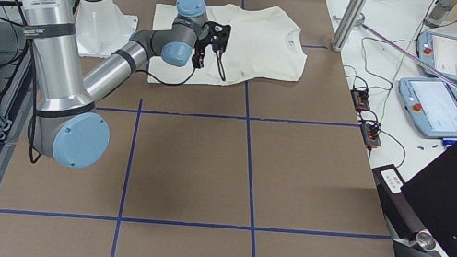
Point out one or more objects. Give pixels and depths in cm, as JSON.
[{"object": "small orange-black electronics module", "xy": [360, 99], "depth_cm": 137.8}, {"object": "white-tipped reacher grabber stick", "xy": [361, 19], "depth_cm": 169.6}]
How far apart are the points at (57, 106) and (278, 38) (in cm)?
111.8
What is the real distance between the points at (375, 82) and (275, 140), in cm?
63.7
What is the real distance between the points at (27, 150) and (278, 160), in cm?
85.0
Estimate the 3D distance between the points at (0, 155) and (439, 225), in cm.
218.2
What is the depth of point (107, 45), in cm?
142.9
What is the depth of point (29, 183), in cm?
108.8
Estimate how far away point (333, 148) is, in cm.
116.5
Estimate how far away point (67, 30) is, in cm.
63.7
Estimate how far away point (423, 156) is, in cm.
126.5
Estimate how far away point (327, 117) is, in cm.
124.2
